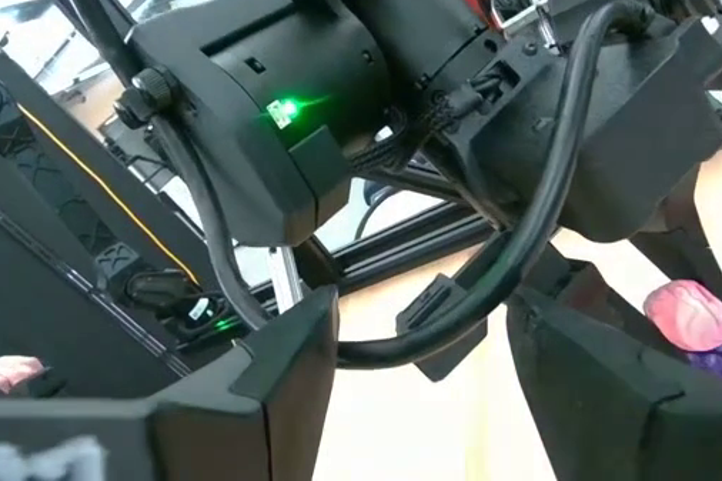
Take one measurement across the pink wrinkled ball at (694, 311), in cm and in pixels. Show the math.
Physical size ≈ 2.4 cm
Edges: (667, 339), (711, 294)
Apparent size = √((711 - 667)² + (339 - 294)²) = 63 px
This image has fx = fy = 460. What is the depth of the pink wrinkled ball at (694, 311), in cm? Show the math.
Distance = focal length × physical size / apparent size = 460 × 2.4 / 63 = 17.5 cm
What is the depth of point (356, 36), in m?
0.146
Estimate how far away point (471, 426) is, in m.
0.291
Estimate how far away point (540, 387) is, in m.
0.088
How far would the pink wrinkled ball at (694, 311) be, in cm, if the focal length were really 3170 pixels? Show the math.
Distance = focal length × physical size / apparent size = 3170 × 2.4 / 63 = 120.8 cm
